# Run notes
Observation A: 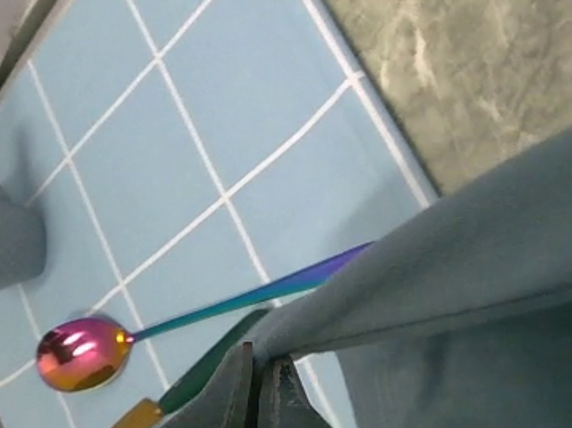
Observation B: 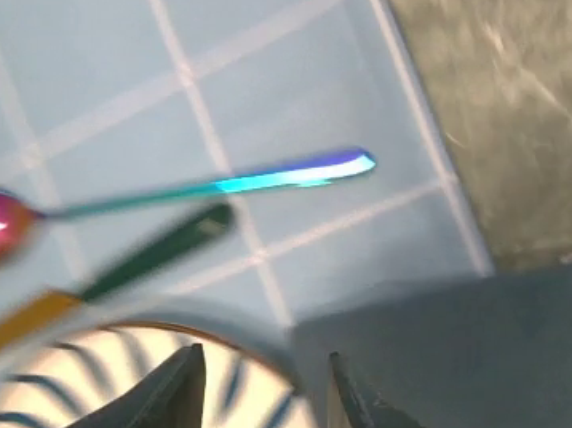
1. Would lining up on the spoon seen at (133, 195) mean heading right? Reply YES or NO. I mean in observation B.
NO
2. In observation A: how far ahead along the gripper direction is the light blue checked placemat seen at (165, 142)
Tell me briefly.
Around 17.0 centimetres to go.
